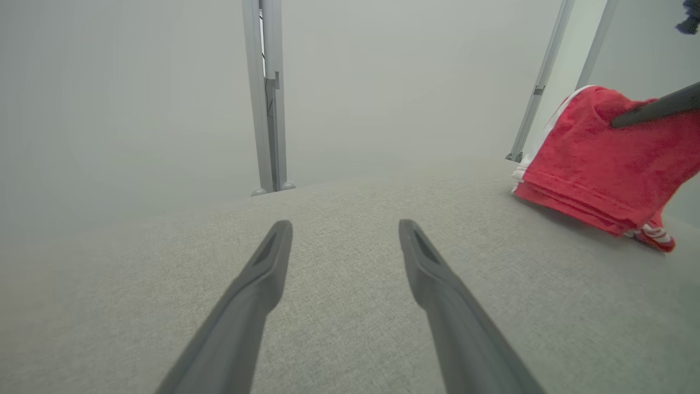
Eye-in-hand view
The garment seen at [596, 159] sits 31.0 cm from the camera.
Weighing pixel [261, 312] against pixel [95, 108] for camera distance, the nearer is pixel [261, 312].
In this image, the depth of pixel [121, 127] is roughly 45.7 cm.
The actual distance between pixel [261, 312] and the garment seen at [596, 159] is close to 40.6 cm.
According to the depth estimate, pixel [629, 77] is 83.6 cm from the camera.
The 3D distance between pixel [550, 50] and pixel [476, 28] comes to 38.3 cm.
